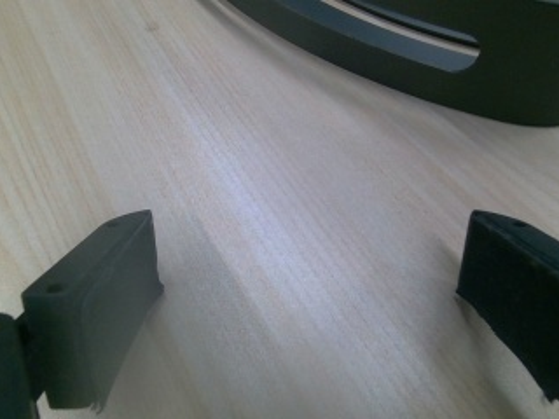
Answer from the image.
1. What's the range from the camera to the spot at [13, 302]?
98mm.
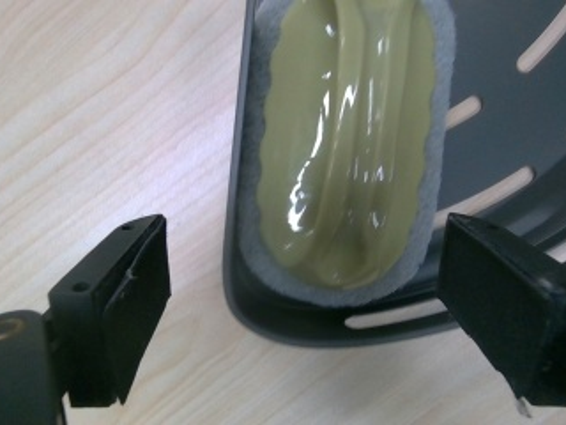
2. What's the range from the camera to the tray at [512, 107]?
175mm.
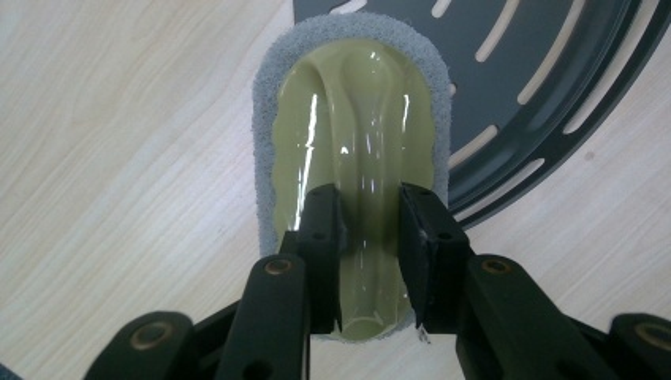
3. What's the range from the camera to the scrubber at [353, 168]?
101mm.
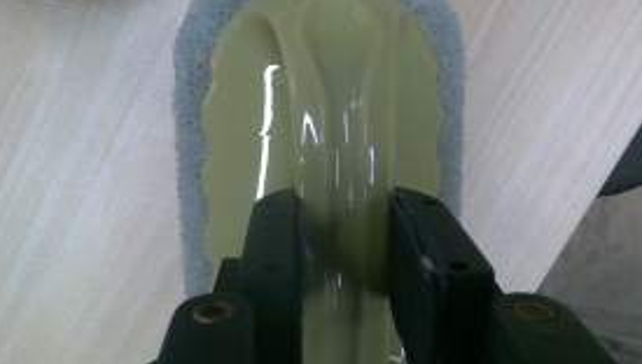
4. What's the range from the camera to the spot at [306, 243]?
101mm.
